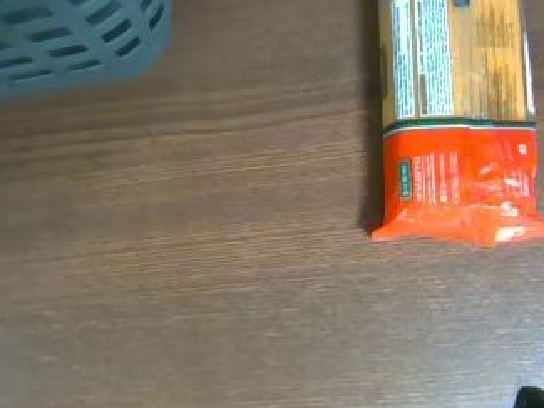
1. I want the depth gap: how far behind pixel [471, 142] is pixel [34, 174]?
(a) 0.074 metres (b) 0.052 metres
(b) 0.052 metres
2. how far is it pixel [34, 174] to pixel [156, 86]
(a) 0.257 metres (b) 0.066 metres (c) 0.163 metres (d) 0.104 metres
(d) 0.104 metres
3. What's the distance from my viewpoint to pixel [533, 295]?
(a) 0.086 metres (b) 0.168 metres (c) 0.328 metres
(c) 0.328 metres
